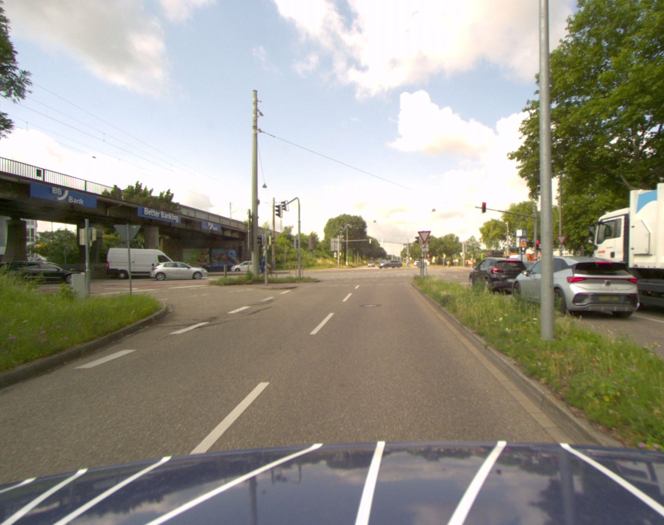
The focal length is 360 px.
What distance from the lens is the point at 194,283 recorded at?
26.8 meters

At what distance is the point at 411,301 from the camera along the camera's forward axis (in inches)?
533

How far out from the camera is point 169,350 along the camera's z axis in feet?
24.9

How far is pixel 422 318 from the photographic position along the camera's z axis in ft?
31.9

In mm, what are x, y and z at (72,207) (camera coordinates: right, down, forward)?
(-18553, -4028, 29255)

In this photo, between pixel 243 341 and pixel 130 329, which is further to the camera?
pixel 130 329

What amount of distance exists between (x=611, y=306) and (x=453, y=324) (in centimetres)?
313

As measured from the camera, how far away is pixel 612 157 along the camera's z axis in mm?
18794

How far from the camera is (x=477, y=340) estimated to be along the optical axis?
609 centimetres

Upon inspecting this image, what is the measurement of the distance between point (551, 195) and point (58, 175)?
106 ft

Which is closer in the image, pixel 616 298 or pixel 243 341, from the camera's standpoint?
pixel 616 298

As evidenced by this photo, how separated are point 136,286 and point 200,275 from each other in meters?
5.59

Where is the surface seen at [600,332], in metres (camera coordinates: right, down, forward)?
(4.11, 1.06, 4.91)

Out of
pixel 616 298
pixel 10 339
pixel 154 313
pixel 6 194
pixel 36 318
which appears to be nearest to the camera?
pixel 616 298

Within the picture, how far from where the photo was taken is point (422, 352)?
6288 mm

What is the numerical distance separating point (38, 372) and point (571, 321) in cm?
825

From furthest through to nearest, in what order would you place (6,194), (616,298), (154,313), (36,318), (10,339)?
(6,194) → (154,313) → (36,318) → (10,339) → (616,298)

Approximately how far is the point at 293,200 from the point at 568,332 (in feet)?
82.3

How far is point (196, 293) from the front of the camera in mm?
20107

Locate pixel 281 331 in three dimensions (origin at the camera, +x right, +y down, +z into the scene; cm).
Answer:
(-114, 167, 897)

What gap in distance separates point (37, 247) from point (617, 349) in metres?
62.3

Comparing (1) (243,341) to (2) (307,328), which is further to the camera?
(2) (307,328)

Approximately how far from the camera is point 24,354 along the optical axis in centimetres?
645
